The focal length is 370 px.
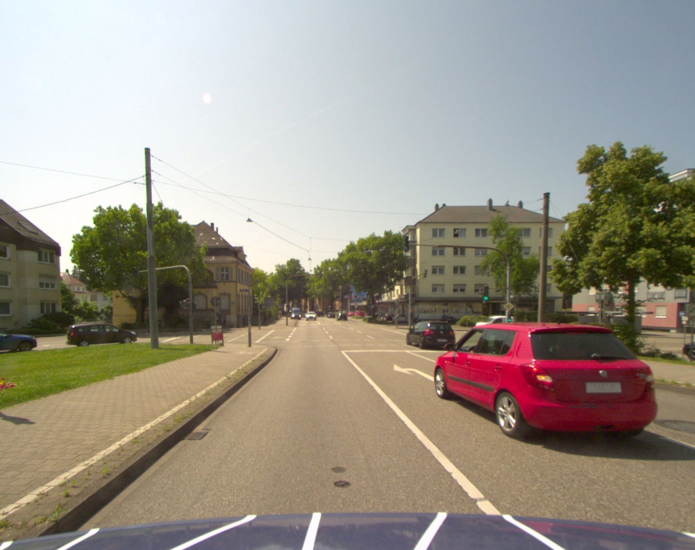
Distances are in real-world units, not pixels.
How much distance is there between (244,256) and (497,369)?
56593 mm

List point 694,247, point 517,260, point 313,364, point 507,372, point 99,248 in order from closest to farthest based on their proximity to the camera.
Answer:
point 507,372 → point 313,364 → point 694,247 → point 99,248 → point 517,260

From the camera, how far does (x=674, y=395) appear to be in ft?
11.6

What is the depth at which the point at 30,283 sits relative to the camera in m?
34.8

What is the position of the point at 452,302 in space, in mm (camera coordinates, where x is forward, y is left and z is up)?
(58862, -15963, -4635)

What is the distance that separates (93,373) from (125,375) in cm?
242

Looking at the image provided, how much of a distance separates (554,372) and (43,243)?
47016 millimetres

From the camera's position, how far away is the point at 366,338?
28172 mm

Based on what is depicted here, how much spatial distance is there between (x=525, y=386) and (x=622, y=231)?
1972 cm

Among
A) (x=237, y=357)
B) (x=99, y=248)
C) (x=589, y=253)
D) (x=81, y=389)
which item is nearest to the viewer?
(x=81, y=389)

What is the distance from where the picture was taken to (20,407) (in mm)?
5895

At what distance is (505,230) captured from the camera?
172 ft

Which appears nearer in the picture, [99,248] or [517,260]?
[99,248]

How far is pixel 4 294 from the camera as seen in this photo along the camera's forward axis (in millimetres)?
32602

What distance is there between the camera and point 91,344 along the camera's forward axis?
23.9 m

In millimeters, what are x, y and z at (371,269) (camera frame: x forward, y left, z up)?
(56658, -3277, 585)

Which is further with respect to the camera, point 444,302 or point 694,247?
point 444,302

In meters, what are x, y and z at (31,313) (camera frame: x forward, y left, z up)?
(34.49, 31.79, -3.84)

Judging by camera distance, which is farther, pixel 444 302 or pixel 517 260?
pixel 444 302

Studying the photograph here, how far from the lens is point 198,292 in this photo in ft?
159

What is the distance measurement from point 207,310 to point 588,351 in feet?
162

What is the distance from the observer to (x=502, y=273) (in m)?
54.6

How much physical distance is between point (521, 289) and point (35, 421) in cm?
5292
